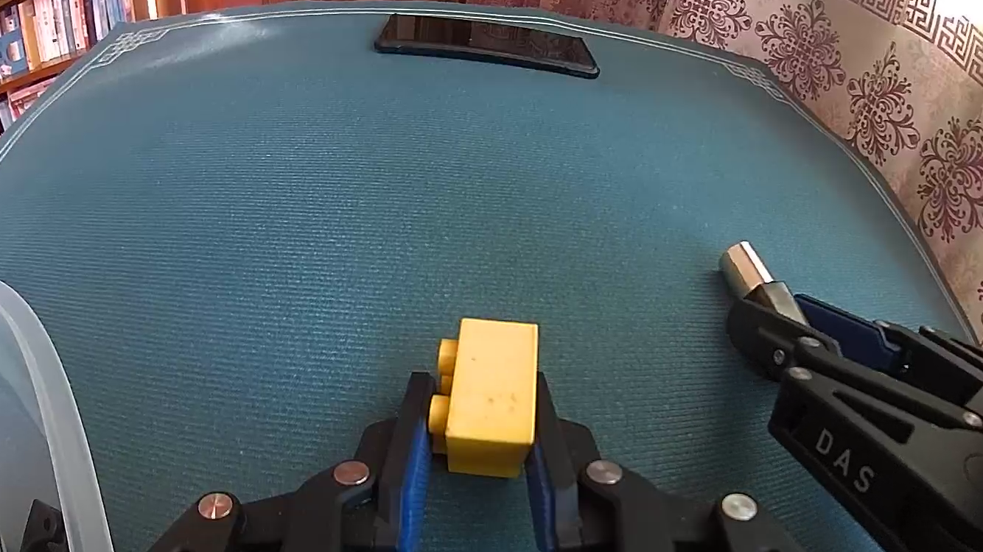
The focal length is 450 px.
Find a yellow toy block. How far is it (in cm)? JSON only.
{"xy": [492, 394], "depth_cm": 9.8}
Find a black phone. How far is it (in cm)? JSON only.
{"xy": [486, 43], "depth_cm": 30.2}
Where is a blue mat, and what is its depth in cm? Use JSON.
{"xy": [307, 209], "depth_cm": 17.4}
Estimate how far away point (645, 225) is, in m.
0.19
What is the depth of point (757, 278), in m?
0.16
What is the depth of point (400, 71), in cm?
26.9
